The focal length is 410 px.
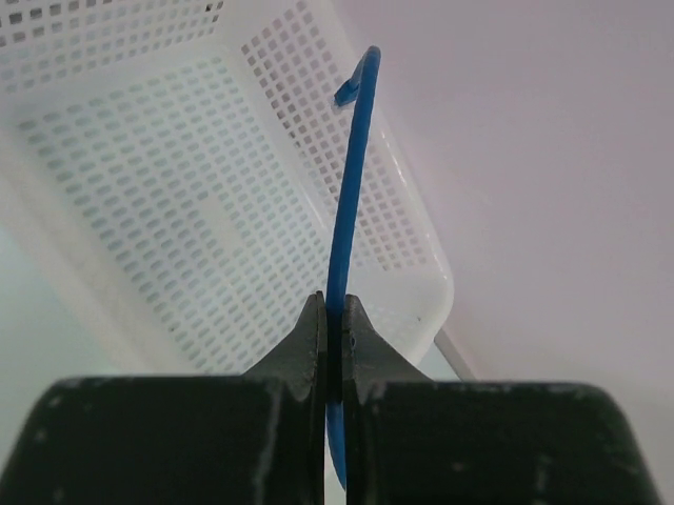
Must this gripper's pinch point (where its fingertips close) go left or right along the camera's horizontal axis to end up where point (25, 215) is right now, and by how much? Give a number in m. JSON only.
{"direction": "left", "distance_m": 0.144}

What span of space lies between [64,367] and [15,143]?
0.150 m

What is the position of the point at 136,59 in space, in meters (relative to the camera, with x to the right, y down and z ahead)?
(-0.153, -0.147, 0.305)

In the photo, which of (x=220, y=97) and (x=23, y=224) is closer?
(x=23, y=224)

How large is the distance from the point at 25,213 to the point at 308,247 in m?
0.242

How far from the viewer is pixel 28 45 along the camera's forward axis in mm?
236

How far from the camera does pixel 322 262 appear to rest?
0.412 m

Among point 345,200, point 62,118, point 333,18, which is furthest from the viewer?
point 333,18

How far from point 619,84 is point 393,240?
0.208 meters

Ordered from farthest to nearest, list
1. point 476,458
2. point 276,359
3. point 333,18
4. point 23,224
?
point 333,18
point 23,224
point 276,359
point 476,458

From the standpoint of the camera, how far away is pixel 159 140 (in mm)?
317

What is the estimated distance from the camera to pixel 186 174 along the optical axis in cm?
33.0

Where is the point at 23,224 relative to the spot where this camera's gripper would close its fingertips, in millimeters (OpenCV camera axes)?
(-144, -32, 38)

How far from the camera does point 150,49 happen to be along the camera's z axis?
0.309 meters

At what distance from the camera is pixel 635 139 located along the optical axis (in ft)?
0.870

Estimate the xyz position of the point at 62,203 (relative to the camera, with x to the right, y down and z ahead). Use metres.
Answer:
(-0.188, -0.035, 0.276)

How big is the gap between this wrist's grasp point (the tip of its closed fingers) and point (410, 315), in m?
0.244

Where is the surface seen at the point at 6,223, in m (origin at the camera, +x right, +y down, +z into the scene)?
(-0.151, -0.015, 0.184)

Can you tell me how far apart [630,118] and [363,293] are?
0.263m

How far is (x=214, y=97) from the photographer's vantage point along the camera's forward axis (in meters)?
0.347

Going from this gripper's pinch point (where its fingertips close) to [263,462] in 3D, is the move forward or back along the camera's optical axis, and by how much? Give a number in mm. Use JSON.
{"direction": "back", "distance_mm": 116}

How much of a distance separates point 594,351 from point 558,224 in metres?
0.167

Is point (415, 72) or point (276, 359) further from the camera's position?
point (415, 72)

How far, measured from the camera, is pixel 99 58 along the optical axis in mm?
282

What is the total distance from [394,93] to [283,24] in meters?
0.104

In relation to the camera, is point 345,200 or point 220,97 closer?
point 345,200

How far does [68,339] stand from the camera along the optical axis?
0.904ft
